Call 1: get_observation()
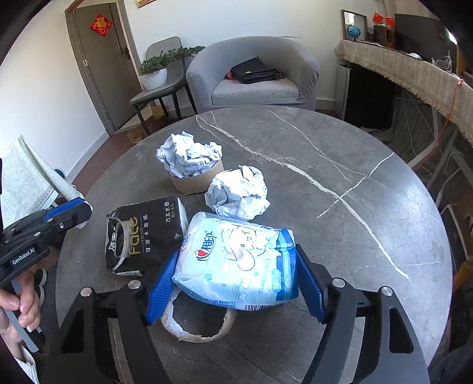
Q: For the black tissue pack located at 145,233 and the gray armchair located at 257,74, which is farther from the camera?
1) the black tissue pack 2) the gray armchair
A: 2
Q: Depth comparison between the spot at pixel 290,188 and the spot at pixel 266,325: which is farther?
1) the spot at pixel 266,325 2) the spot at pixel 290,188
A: 2
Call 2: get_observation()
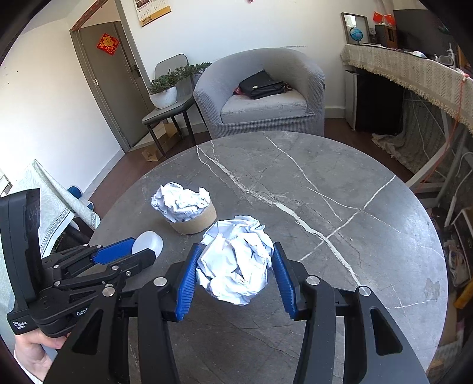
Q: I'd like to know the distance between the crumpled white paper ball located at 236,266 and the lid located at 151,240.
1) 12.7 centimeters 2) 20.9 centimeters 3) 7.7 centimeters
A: 1
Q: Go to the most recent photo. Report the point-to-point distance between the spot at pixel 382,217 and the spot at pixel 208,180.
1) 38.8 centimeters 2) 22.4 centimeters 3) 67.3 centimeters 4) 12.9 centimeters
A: 2
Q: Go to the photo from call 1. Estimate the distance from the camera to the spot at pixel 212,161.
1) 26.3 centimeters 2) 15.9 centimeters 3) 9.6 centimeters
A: 2
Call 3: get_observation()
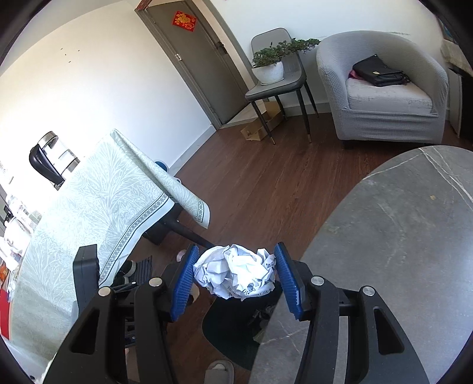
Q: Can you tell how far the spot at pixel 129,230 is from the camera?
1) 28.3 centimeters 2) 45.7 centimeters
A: 2
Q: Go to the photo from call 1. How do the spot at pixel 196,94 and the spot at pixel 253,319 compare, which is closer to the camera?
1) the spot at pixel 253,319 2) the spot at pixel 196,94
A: 1
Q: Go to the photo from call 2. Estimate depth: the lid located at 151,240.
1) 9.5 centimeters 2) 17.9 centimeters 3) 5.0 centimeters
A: 2
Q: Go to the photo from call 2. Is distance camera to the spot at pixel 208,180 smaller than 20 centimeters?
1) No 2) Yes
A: 1
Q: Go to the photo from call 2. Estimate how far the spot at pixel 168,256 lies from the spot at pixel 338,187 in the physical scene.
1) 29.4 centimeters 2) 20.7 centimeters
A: 2
